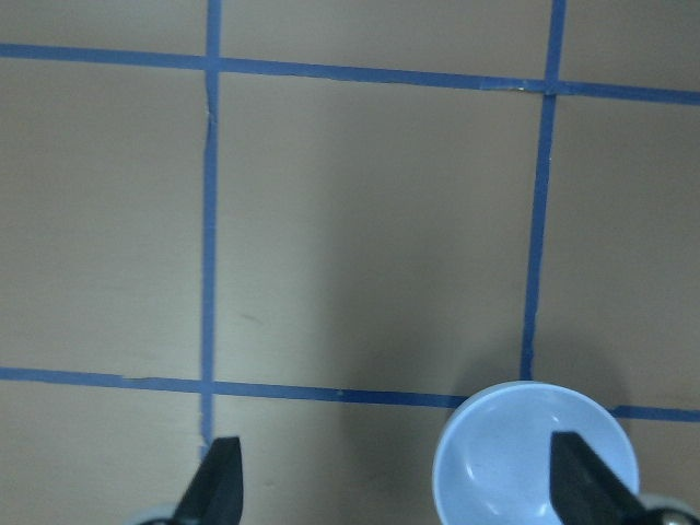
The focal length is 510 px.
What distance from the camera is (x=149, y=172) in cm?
37.3

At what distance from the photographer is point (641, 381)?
0.400m

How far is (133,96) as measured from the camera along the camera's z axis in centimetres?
36.6

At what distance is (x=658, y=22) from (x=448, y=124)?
6.50 inches

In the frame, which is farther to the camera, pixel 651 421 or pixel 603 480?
pixel 651 421

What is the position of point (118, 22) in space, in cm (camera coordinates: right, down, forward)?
(-16.9, -16.8, 35.8)

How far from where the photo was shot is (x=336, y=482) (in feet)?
1.348

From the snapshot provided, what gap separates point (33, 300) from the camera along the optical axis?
15.24 inches

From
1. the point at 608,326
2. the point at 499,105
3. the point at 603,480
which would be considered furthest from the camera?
the point at 608,326

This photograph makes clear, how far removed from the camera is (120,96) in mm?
366

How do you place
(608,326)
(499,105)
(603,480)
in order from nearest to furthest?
(603,480) → (499,105) → (608,326)

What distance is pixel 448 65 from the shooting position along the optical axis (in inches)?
14.27

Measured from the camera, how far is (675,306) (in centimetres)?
39.0

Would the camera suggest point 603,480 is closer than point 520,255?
Yes

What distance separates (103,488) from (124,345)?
0.399 ft

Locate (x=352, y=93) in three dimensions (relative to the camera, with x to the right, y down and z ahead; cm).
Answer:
(-0.4, -11.9, 36.5)

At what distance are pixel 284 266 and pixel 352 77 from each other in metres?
0.146

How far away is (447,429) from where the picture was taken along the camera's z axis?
0.362 meters

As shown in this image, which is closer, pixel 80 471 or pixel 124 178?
pixel 124 178

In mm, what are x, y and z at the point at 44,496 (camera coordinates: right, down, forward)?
(-253, 189, 409)

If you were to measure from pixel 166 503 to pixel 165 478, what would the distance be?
0.021 m

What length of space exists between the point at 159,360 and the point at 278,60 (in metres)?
0.241

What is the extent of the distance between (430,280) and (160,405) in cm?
23.1
